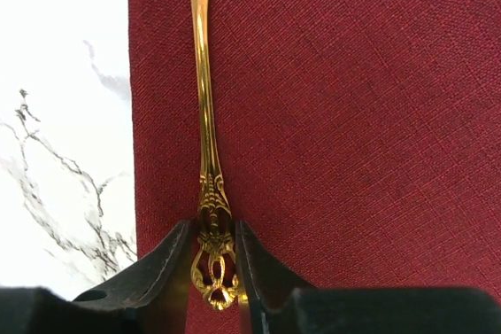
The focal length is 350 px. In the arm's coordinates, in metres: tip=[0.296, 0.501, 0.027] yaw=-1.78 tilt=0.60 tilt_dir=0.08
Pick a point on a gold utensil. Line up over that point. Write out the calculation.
Gold utensil: pixel (213, 276)
Going straight down, the gripper lands at: (213, 229)
Error right in the picture ≈ 0.000 m
Error up in the picture ≈ -0.021 m
Picture right, in the arm's axes = (cos(yaw), sin(yaw)) = (cos(-1.78), sin(-1.78)) = (-0.208, -0.978)
Picture up, in the arm's axes = (-sin(yaw), cos(yaw)) = (0.978, -0.208)
Move = error right × picture right + error up × picture up = 0.000 × (-0.208, -0.978) + (-0.021) × (0.978, -0.208) = (-0.021, 0.004) m
New position = tip + move = (0.296, 0.501) + (-0.021, 0.004) = (0.275, 0.505) m
Distance to move = √((-0.021)² + 0.004²) = 0.021 m
Lined up before the move (within 0.02 m)? 0.021 ≥ 0.02, so no
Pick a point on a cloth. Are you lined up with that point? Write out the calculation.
Cloth: pixel (361, 80)
Going straight down, the gripper lands at: (213, 229)
Error right in the picture ≈ 0.056 m
Error up in the picture ≈ 0.061 m
Picture right, in the arm's axes = (cos(yaw), sin(yaw)) = (cos(-1.78), sin(-1.78)) = (-0.208, -0.978)
Picture up, in the arm's axes = (-sin(yaw), cos(yaw)) = (0.978, -0.208)
Move = error right × picture right + error up × picture up = 0.056 × (-0.208, -0.978) + 0.061 × (0.978, -0.208) = (0.048, -0.067) m
New position = tip + move = (0.296, 0.501) + (0.048, -0.067) = (0.344, 0.434) m
Distance to move = √(0.048² + (-0.067)²) = 0.082 m
Lined up (within 0.02 m)? 0.082 ≥ 0.02, so no
